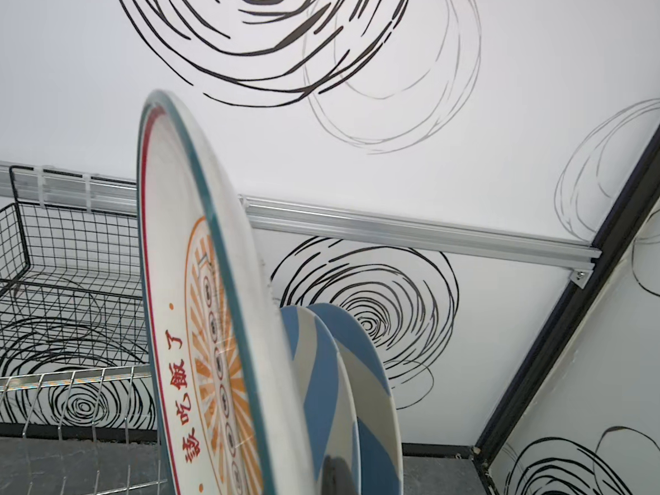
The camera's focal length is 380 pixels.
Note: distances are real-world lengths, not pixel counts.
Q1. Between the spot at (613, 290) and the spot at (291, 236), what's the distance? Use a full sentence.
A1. The vector from the spot at (613, 290) to the spot at (291, 236) has a length of 47.7 cm.

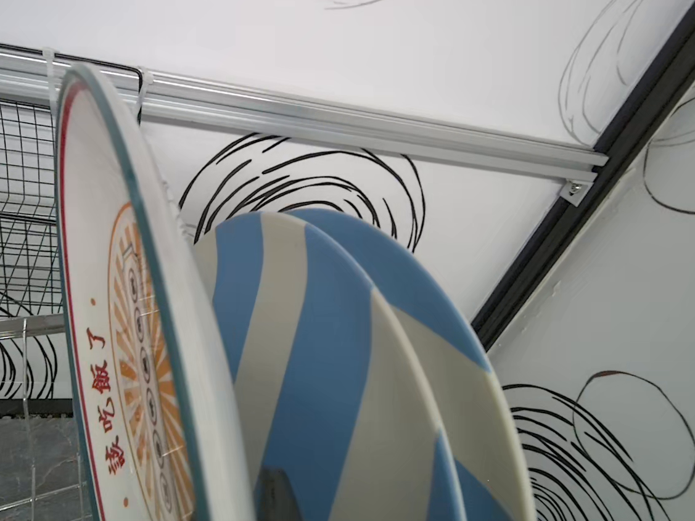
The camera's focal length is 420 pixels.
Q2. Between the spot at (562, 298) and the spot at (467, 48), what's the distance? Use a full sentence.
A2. The vector from the spot at (562, 298) to the spot at (467, 48) has a length of 34.1 cm.

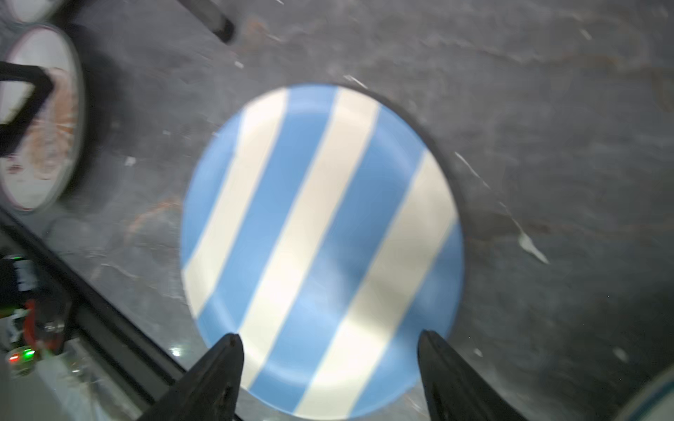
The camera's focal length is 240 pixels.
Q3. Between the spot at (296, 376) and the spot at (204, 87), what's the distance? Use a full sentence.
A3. The vector from the spot at (296, 376) to the spot at (204, 87) has a length of 22.8 cm.

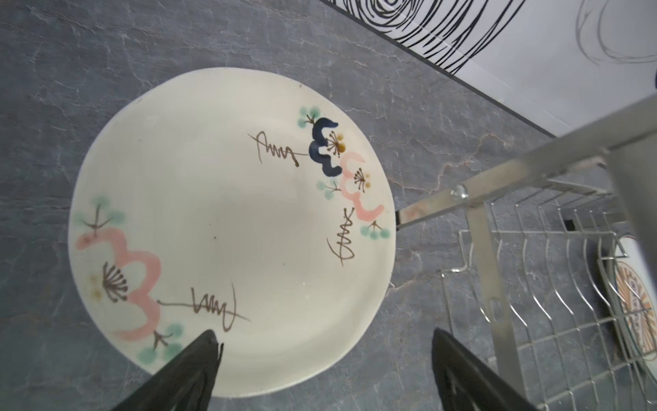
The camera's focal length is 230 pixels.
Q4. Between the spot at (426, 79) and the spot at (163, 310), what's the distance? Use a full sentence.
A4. The vector from the spot at (426, 79) to the spot at (163, 310) has a length of 33.7 cm.

